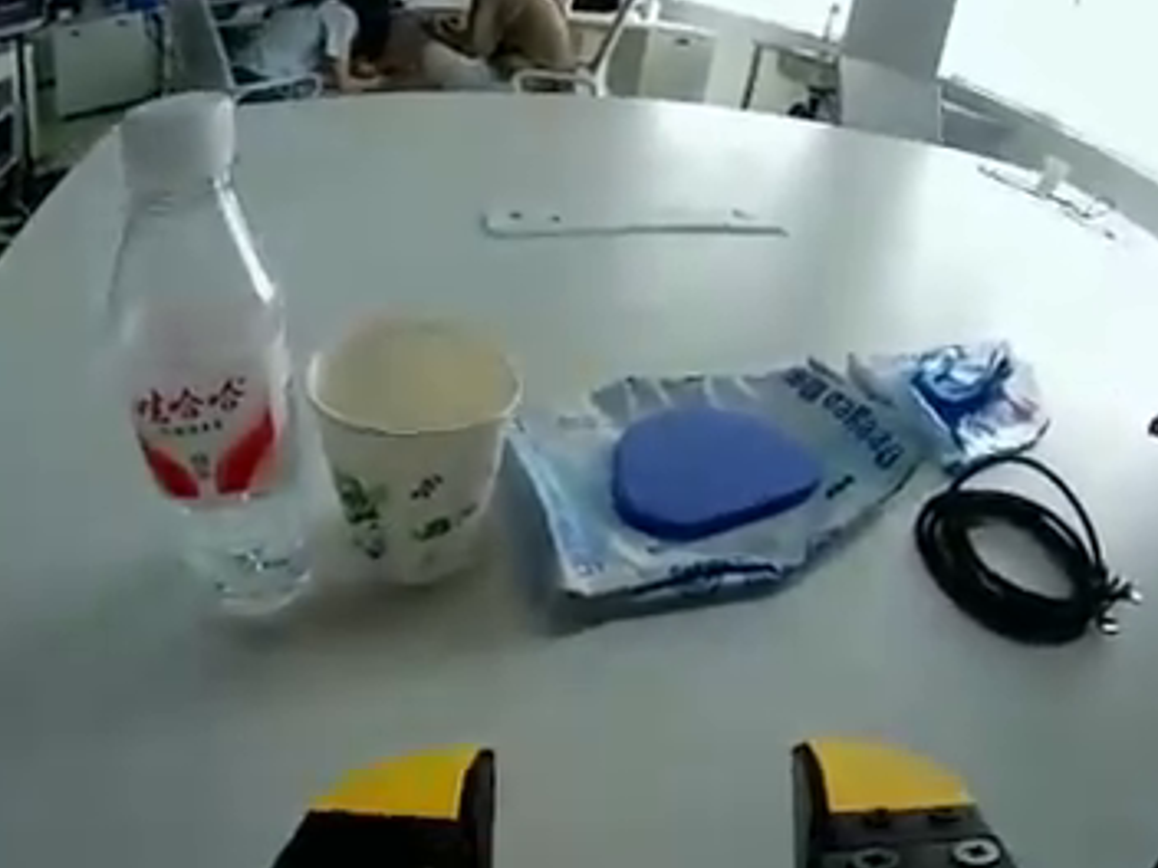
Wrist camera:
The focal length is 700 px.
<question>A lid slides in horizontally and hides the paper cup only after hiding the blue tissue pack. From which side of the image does it enter: left or right?
[A] left
[B] right</question>
<answer>[B]</answer>
<question>If the wrist rolled 180 degrees so the camera is upside down, would the paper cup show up to the right or left of the blue tissue pack?
[A] right
[B] left</question>
<answer>[A]</answer>
<question>If the blue tissue pack were perfectly sharp in this shot, would any blur on the paper cup come from it being behind the focus or in front of the focus?
[A] behind the focus
[B] in front of the focus</question>
<answer>[B]</answer>
